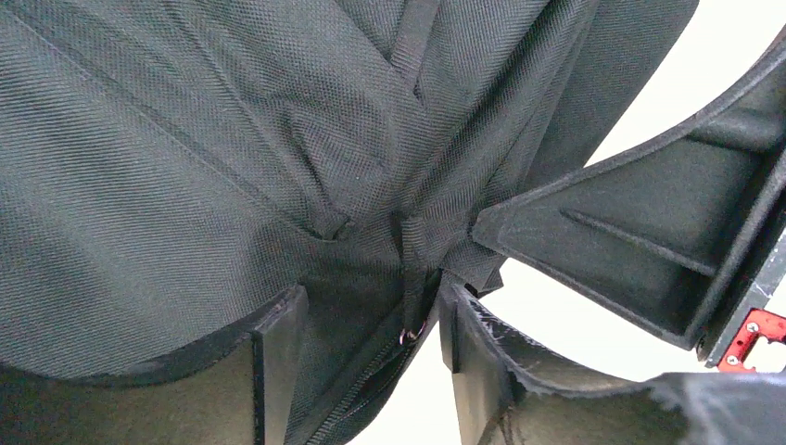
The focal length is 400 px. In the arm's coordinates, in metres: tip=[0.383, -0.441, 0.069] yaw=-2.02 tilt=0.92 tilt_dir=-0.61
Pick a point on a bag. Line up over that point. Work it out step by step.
Bag: at (263, 150)
Where the gripper would land: (374, 291)
Gap right in the picture ≈ -0.040 m
Gap up in the picture ≈ 0.048 m
Picture right, in the arm's axes = (cos(yaw), sin(yaw)) = (cos(-2.02), sin(-2.02)) = (-0.434, -0.901)
Picture up, in the arm's axes = (-sin(yaw), cos(yaw)) = (0.901, -0.434)
Move = gap right × picture right + gap up × picture up = -0.040 × (-0.434, -0.901) + 0.048 × (0.901, -0.434) = (0.061, 0.015) m
Target = tip + move = (0.383, -0.441) + (0.061, 0.015) = (0.444, -0.426) m
Length of the move = √(0.061² + 0.015²) = 0.063 m
Lined up before the move (within 0.02 m)? 0.063 ≥ 0.02, so no
